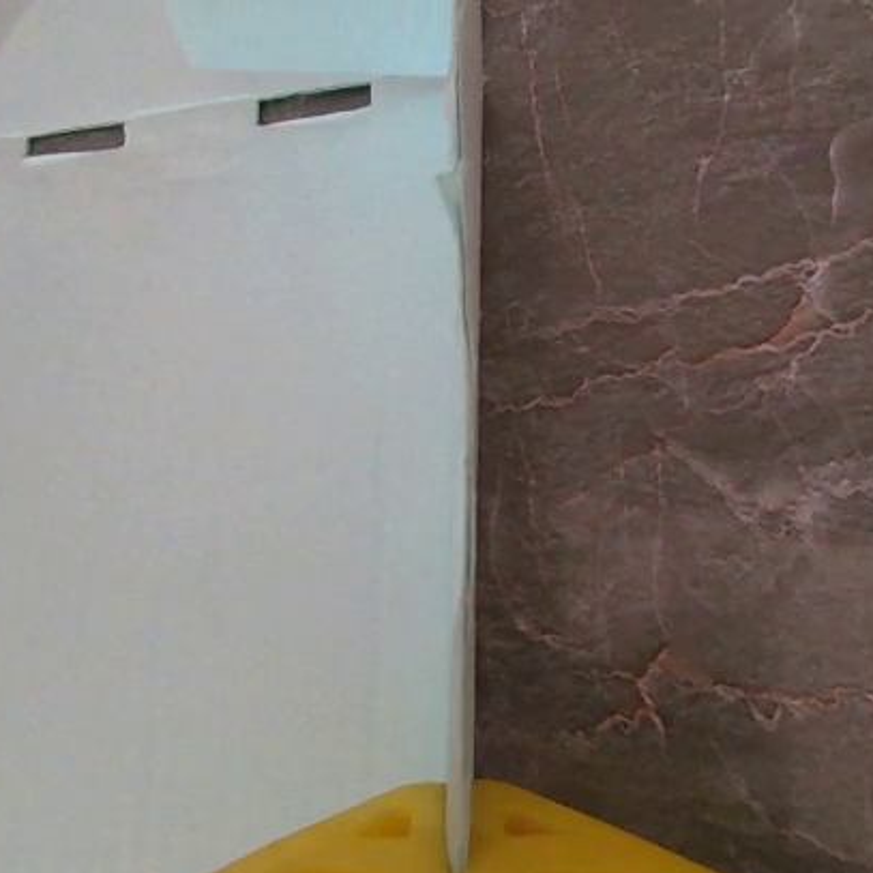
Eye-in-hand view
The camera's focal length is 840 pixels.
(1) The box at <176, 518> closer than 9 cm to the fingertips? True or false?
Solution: True.
